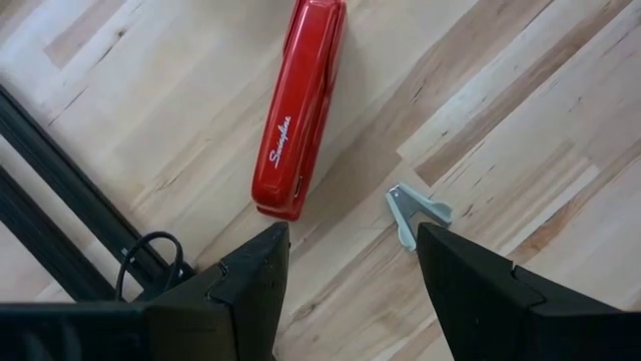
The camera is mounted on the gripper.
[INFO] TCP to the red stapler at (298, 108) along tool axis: 14.1 cm.
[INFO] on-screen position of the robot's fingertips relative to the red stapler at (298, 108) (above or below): Below.
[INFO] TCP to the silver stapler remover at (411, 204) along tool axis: 15.4 cm.
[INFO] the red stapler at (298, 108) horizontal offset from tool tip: 2.8 cm left.
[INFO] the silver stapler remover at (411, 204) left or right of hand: Right.
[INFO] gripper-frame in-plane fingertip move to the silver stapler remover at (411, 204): 6.4 cm right; 5.4 cm down.
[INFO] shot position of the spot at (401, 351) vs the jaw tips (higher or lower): Lower.
